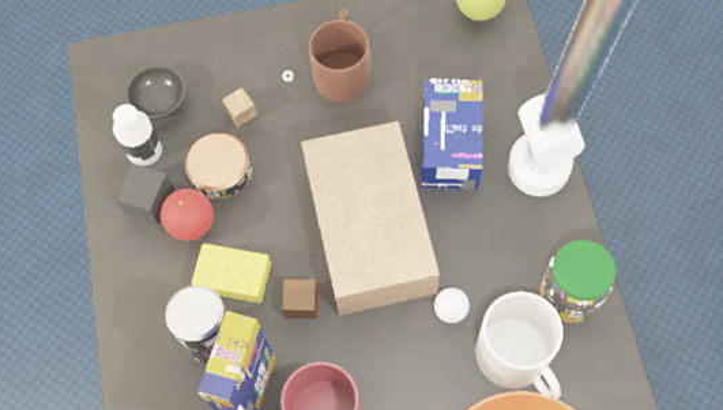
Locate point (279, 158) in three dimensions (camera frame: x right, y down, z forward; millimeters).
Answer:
(-111, -63, 1279)

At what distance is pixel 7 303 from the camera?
1.925m

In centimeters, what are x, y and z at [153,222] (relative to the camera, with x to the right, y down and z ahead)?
(-27.6, 2.3, 124.7)

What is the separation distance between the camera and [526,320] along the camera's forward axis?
1.168 m

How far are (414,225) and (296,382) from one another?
0.237 meters

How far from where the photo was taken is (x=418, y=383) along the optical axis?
1.153 metres

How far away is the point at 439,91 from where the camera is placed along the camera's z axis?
48.66 inches

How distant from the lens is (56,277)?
194.4 cm

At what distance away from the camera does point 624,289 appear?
1891 millimetres

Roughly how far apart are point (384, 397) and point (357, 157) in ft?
0.986

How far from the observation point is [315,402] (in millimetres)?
1144

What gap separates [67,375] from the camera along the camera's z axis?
6.110 ft

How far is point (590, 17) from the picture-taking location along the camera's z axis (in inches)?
36.03

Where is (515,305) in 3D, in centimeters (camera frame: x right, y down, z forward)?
(18.5, 12.1, 112.4)
